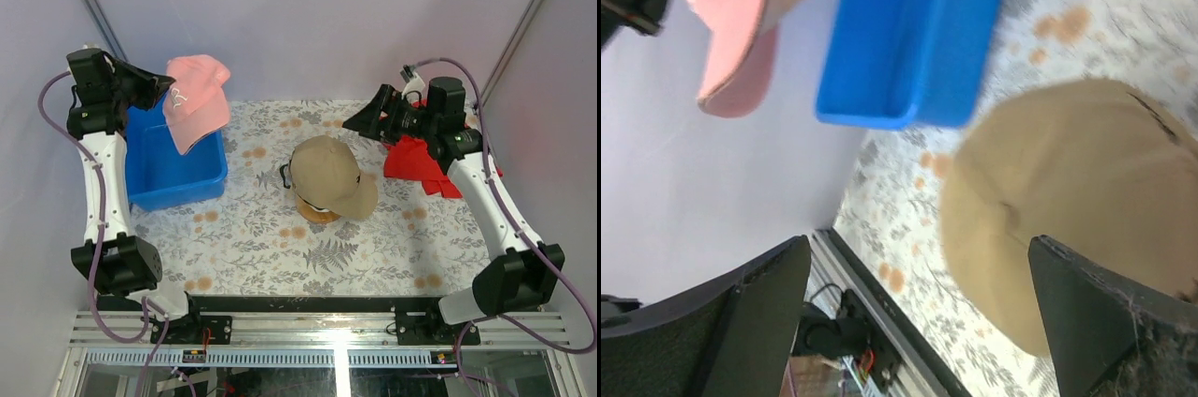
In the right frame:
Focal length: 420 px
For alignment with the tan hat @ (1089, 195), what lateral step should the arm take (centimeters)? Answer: 8.4 cm right, roughly.
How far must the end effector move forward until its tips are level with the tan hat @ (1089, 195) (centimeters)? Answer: Approximately 4.9 cm.
